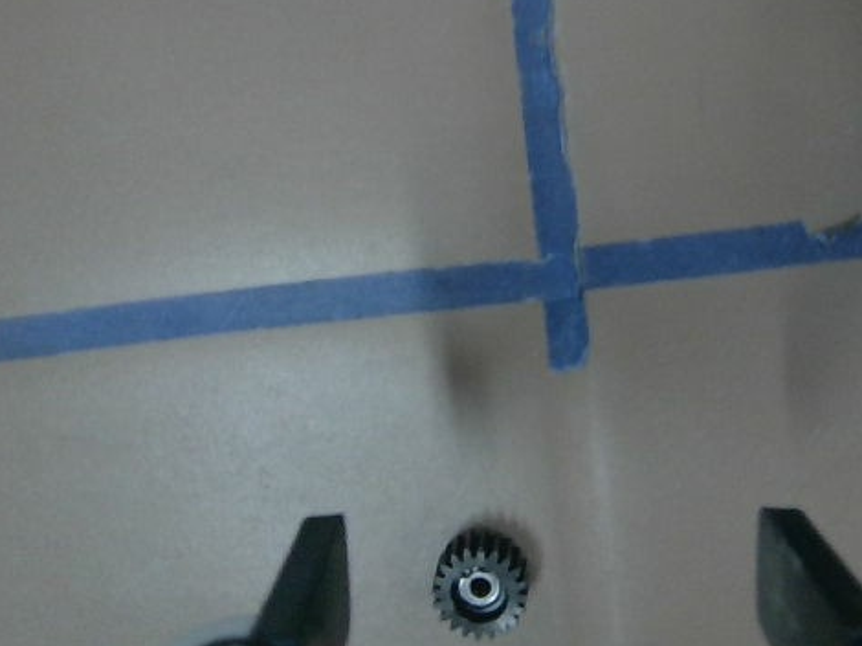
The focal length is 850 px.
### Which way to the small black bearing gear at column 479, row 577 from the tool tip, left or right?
Left.

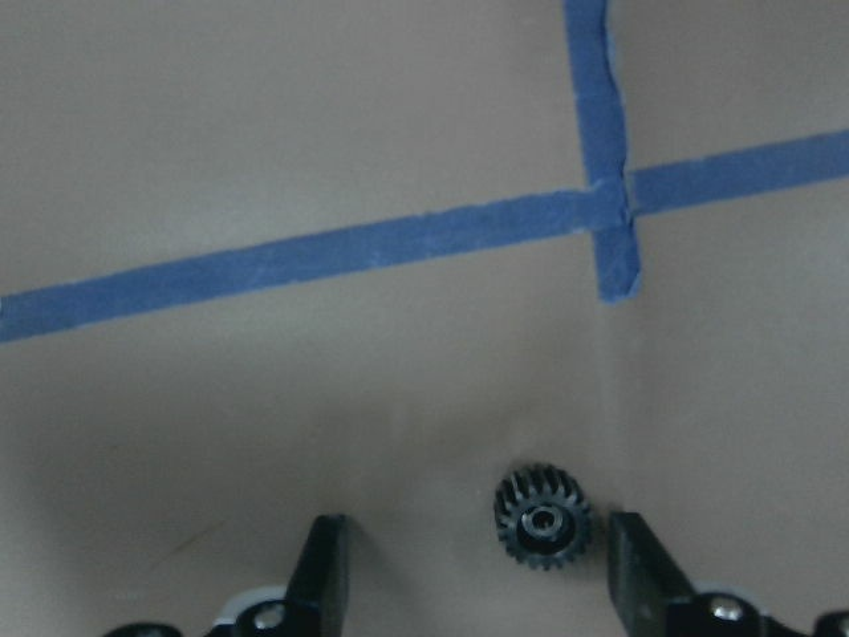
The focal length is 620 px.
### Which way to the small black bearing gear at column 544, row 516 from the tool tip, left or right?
Right.

